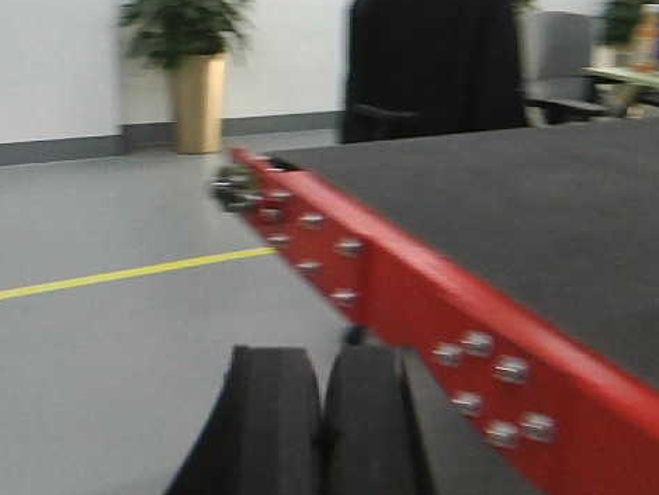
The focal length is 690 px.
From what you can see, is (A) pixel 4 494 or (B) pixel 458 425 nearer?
(B) pixel 458 425

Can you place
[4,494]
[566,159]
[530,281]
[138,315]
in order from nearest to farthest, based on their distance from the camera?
[530,281], [566,159], [4,494], [138,315]

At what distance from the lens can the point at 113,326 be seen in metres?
2.145

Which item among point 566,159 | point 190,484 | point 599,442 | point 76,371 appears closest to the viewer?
point 190,484

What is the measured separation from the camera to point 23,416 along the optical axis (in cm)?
172.4

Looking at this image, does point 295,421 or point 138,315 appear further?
point 138,315

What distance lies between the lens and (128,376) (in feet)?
6.225

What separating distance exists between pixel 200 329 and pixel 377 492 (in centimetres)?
214.9

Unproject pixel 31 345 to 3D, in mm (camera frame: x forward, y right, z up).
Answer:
(2024, -863, -283)

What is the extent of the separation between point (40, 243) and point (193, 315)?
2.110 feet

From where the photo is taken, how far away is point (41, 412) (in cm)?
174.0

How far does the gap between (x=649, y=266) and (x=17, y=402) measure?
1615 mm

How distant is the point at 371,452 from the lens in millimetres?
88

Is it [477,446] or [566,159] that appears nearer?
[477,446]

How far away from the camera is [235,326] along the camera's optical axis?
223.0 centimetres

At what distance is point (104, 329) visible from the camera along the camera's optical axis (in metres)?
2.124

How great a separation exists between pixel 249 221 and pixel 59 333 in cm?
150.5

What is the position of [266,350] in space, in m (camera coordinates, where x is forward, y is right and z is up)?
(0.115, -0.010, -0.017)

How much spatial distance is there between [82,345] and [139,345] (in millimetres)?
166

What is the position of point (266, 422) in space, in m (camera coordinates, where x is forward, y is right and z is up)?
(0.096, -0.009, -0.024)

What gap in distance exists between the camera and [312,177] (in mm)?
768

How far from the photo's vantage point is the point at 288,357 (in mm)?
112

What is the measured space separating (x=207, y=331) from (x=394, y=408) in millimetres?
2133
